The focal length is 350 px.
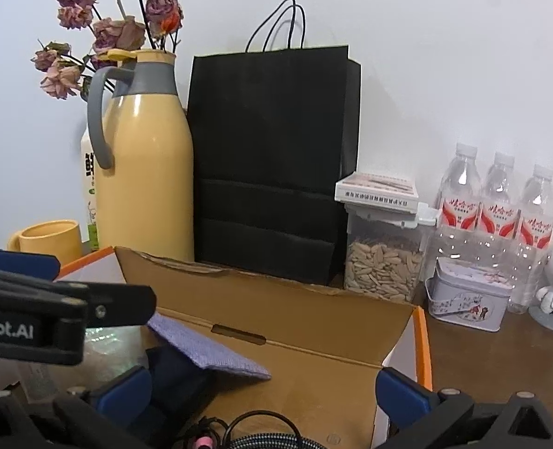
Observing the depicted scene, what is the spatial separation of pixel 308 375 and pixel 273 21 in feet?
1.802

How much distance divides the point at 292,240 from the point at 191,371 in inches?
10.59

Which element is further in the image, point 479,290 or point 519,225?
point 519,225

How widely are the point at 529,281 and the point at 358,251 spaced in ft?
0.913

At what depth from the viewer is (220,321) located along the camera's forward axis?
33.7 centimetres

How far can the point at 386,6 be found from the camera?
18.01 inches

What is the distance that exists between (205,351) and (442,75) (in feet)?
1.635

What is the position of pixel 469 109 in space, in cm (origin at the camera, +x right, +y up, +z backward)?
(28.9, 18.7, -44.8)

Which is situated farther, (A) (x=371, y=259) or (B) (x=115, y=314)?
(A) (x=371, y=259)

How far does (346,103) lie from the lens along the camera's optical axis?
41.2 cm

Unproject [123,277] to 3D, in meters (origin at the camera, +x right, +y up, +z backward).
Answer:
(-0.175, -0.056, -0.366)

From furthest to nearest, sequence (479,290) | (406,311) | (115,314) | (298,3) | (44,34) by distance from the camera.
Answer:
(44,34), (298,3), (479,290), (406,311), (115,314)

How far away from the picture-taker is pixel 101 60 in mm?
430

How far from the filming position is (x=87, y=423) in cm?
6.0

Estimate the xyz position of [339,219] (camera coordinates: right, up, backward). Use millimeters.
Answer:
(81, 7, -448)

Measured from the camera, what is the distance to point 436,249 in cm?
45.7

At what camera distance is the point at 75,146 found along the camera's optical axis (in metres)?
0.778

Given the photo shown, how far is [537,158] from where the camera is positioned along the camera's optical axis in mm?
416

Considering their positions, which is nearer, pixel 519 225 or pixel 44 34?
pixel 519 225

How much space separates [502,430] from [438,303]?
1.205 feet

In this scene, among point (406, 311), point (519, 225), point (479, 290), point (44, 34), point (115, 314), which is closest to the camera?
point (115, 314)

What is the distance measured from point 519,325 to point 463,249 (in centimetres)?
13.9

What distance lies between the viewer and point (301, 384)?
0.870 feet
